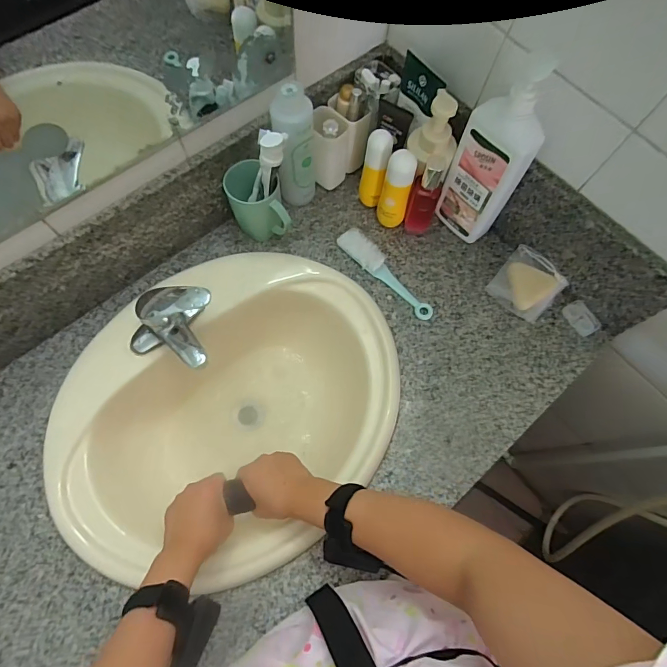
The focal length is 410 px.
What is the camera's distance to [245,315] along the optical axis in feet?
2.274

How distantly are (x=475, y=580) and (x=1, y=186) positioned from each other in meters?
0.618

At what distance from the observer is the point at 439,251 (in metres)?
0.711

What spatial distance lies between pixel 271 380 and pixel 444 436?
306 millimetres

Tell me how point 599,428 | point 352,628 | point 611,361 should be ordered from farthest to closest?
1. point 599,428
2. point 611,361
3. point 352,628

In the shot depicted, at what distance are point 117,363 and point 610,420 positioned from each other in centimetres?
91.2

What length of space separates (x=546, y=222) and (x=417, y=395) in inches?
12.90

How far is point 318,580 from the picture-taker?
53.5cm

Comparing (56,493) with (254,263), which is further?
(254,263)

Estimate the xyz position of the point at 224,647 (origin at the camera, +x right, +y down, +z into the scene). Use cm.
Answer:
(-13.6, 39.0, 50.6)

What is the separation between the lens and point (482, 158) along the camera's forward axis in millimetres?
574

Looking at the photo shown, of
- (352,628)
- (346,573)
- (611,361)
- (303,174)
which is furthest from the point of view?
(611,361)

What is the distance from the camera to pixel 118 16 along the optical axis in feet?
2.798

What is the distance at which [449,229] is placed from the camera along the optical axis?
720 mm

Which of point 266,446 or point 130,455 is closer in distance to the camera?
point 130,455

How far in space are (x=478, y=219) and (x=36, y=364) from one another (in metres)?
0.726

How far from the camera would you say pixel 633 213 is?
54.9 centimetres

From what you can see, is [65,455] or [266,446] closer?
[65,455]

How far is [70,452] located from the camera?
22.34 inches

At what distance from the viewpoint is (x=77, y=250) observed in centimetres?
55.4

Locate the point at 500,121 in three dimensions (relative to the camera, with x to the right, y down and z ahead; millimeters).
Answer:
(212, -268, 516)

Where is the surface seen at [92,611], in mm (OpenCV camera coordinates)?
(-303, 350, 514)

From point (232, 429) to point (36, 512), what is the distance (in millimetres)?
293
